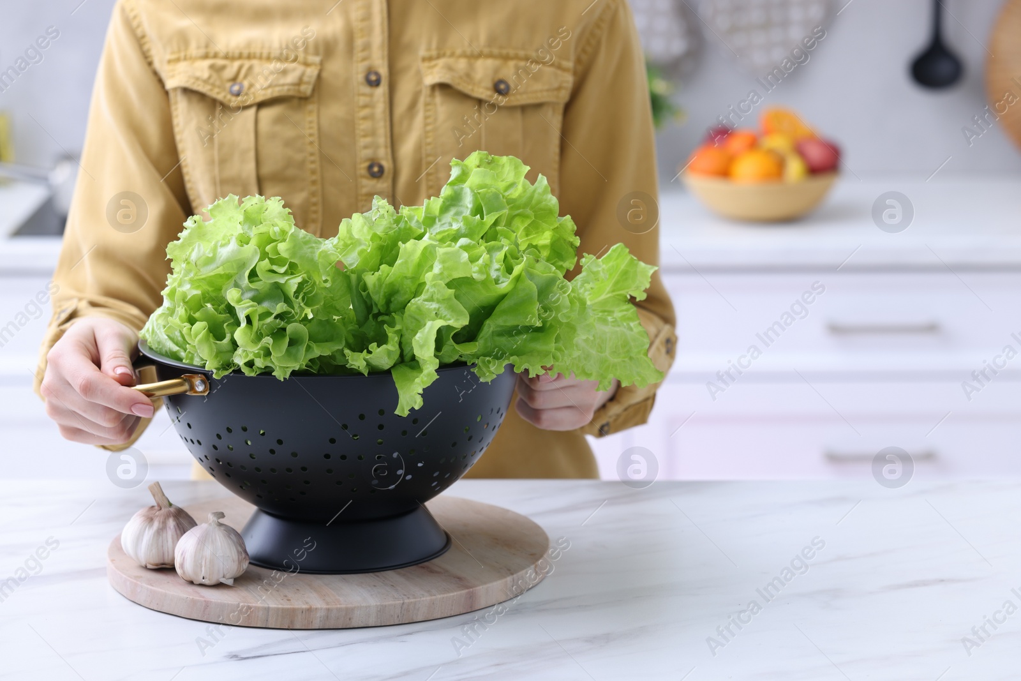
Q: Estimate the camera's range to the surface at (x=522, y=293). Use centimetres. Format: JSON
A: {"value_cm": 97.1}
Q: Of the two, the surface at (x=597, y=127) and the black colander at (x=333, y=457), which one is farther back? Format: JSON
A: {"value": "surface at (x=597, y=127)"}
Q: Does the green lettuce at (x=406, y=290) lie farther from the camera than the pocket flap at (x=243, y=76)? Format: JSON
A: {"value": false}
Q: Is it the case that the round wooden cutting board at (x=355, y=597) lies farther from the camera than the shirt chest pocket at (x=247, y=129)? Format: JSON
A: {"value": false}
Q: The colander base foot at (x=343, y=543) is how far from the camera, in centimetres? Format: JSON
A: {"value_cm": 104.3}
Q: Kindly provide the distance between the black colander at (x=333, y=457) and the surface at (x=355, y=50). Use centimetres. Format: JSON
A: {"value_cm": 45.9}
